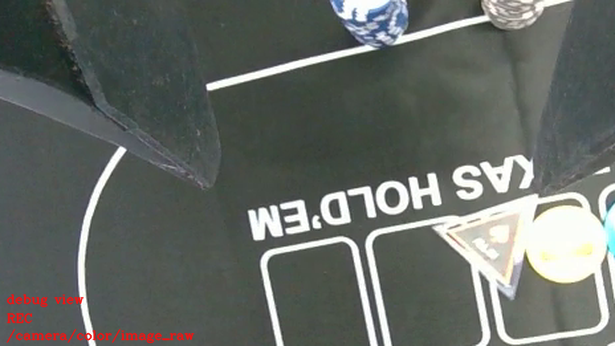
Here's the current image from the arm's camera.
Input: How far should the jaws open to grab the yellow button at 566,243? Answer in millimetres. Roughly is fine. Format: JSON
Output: {"answer_mm": 50}
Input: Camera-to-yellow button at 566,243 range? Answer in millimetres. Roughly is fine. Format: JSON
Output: {"answer_mm": 344}
